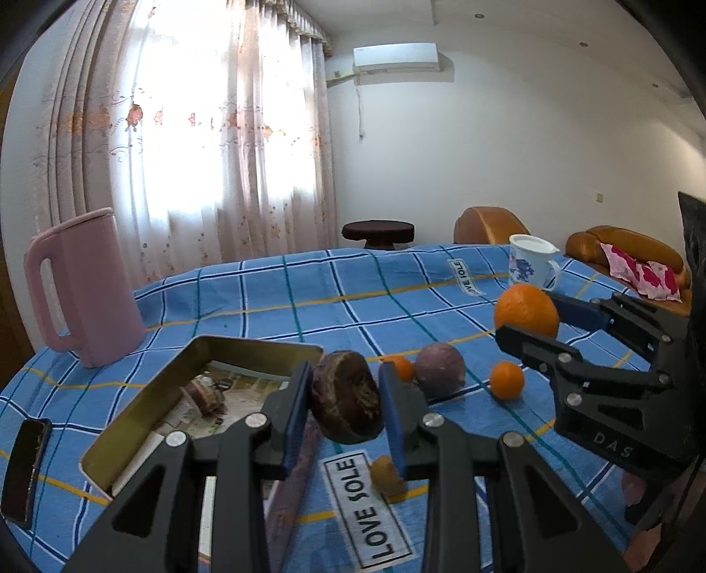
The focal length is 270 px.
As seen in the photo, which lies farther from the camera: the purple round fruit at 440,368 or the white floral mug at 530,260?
the white floral mug

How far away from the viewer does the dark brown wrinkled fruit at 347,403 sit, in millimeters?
100mm

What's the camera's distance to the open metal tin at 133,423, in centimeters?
15.6cm

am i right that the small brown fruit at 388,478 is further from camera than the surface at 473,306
no

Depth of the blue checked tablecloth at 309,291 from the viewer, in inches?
16.9in

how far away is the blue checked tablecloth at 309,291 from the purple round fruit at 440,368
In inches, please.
10.5in

